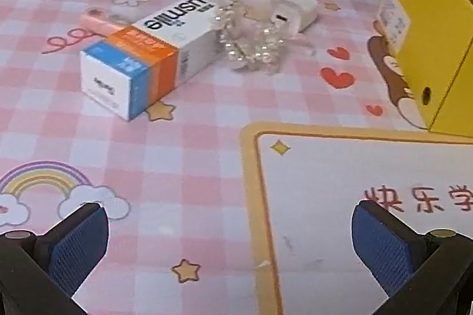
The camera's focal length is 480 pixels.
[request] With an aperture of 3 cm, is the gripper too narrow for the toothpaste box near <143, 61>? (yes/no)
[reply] Yes.
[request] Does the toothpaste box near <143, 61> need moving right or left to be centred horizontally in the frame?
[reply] Right.
